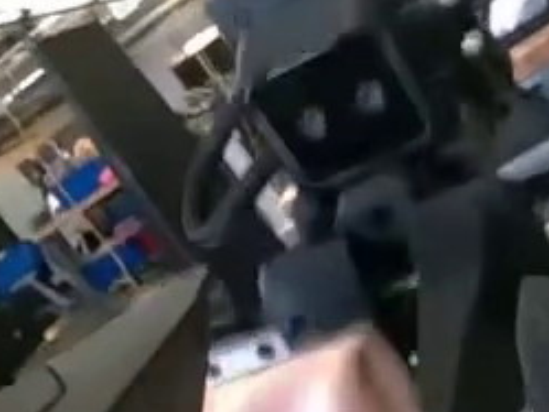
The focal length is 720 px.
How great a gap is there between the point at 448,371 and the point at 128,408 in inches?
3.62

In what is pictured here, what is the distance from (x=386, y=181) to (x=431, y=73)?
3.2 centimetres

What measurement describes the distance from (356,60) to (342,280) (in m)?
0.058

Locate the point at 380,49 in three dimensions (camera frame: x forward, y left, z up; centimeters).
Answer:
(18.5, -2.8, 4.1)

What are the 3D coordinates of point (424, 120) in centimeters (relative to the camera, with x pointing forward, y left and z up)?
(19.2, -4.1, 2.3)

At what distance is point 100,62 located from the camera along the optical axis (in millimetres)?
3612

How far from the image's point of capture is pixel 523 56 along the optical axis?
1.454 metres

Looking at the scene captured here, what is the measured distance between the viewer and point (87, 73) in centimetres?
354.5

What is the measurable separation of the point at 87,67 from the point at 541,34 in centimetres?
258.9

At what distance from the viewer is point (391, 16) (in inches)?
7.48

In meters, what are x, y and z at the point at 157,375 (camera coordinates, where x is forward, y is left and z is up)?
(0.078, 0.013, -0.018)

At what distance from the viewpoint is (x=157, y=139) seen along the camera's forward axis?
364.1 centimetres

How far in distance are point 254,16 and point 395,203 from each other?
91mm

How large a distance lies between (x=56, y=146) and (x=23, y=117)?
13.07 inches

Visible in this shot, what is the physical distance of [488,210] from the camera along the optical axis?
168 millimetres

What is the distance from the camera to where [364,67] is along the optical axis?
0.615ft

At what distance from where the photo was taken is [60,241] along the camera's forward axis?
521.7 centimetres

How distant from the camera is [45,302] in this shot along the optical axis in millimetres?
5152
